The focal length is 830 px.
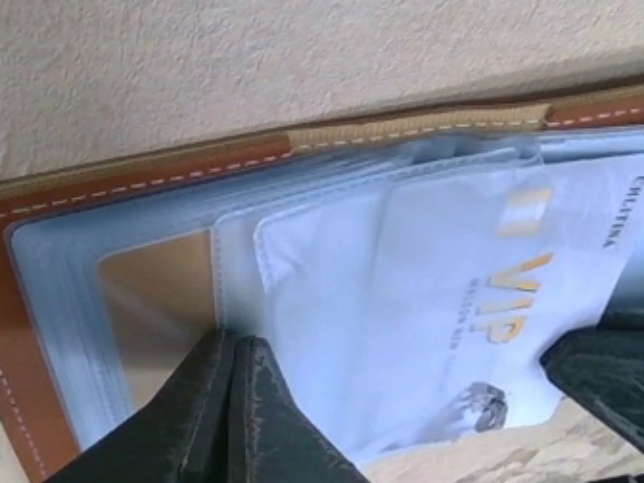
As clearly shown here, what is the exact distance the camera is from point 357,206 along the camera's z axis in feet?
0.45

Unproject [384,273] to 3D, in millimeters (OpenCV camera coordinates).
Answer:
(11, 6, 149)

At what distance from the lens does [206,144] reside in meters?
0.13

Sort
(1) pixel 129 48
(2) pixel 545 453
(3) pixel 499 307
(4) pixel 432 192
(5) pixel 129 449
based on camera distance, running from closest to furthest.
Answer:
(5) pixel 129 449 < (1) pixel 129 48 < (4) pixel 432 192 < (3) pixel 499 307 < (2) pixel 545 453

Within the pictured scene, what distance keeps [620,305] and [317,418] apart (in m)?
0.07

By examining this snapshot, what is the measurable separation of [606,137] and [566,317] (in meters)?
0.04

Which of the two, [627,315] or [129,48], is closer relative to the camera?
[129,48]

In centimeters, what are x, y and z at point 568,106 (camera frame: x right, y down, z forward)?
(4.1, -2.3, 13.9)

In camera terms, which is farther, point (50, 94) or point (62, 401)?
point (62, 401)

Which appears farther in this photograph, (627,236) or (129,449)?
(627,236)

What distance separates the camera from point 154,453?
0.292ft

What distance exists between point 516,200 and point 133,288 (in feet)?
0.22

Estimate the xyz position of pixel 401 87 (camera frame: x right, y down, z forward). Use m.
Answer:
(0.013, -0.025, 0.132)

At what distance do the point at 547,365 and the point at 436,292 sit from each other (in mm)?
40

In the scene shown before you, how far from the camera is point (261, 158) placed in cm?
12.9

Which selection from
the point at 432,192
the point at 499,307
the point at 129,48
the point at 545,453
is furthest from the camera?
the point at 545,453

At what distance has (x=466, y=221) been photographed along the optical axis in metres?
0.15

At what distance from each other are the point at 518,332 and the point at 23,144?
0.344 ft

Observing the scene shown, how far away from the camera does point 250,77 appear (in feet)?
0.40

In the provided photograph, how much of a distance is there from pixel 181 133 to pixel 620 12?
0.242ft

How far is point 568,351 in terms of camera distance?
17.6 centimetres

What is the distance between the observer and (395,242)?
145mm

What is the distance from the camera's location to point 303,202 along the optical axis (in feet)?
0.44
